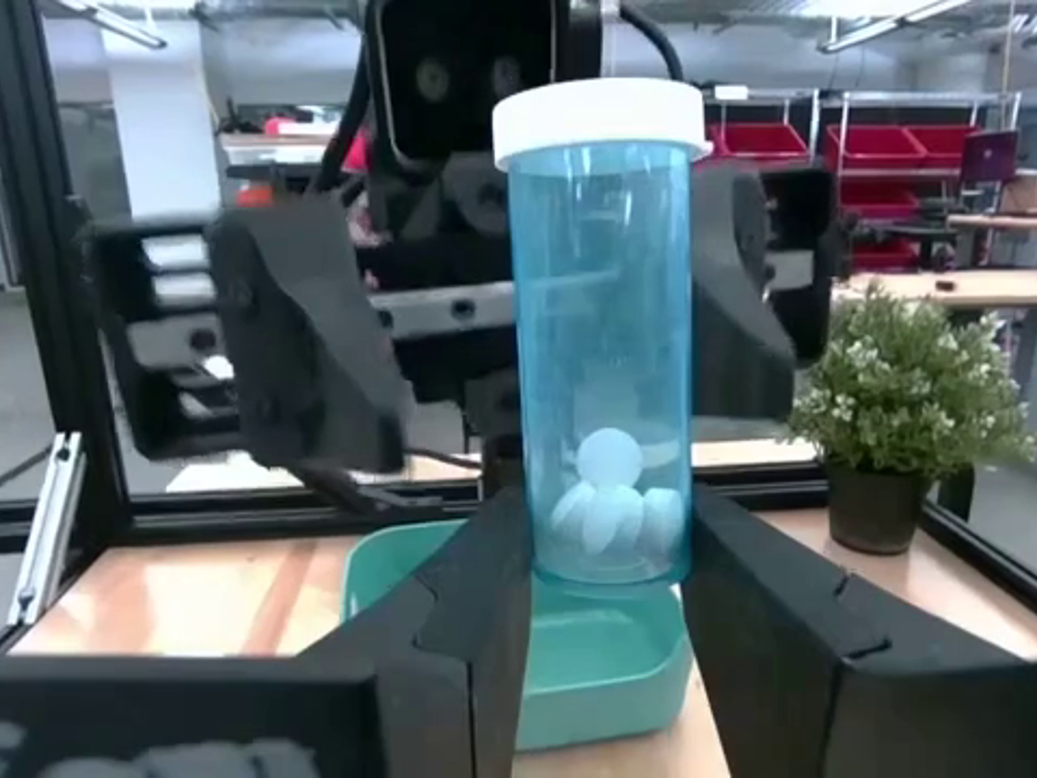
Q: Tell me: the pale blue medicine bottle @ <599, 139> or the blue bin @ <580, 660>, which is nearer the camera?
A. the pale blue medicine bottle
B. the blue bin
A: A
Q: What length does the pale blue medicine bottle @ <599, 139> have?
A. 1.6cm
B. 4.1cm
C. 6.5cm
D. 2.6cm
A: C
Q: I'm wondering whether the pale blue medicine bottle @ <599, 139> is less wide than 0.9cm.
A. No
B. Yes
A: A
